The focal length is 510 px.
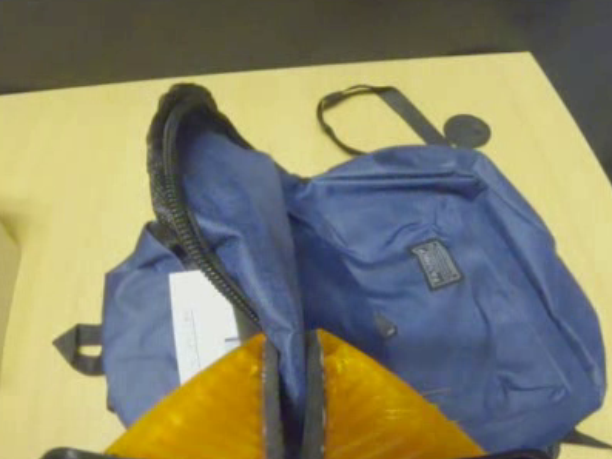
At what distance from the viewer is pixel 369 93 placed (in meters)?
0.62

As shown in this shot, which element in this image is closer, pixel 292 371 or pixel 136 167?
pixel 292 371

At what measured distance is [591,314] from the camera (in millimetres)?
370

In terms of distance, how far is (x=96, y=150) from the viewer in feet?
1.95

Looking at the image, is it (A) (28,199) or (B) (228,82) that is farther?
(B) (228,82)

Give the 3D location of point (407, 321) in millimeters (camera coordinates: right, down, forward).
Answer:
(83, 86, 403)

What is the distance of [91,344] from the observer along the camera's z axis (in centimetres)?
44.1

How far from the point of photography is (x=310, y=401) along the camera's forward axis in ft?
0.37

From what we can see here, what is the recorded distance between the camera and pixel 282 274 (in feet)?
0.49

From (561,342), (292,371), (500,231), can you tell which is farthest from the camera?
(500,231)

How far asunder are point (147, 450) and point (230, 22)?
0.59m

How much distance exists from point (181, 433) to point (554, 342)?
0.35 meters

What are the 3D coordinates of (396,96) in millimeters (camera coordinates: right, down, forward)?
(117, -190, 615)

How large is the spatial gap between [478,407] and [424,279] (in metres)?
0.13

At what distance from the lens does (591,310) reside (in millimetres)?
374

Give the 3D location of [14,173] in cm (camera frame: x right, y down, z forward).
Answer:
(-37.9, -7.2, 58.0)

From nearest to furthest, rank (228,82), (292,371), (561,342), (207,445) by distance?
(207,445) → (292,371) → (561,342) → (228,82)

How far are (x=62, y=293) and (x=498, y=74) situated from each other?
626 mm

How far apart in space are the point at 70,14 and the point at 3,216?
303 millimetres

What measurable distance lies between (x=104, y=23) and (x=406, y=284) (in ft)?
1.67

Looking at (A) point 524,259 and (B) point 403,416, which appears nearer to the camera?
(B) point 403,416

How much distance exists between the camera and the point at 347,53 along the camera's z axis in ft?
2.10

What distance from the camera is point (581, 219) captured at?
1.600 feet
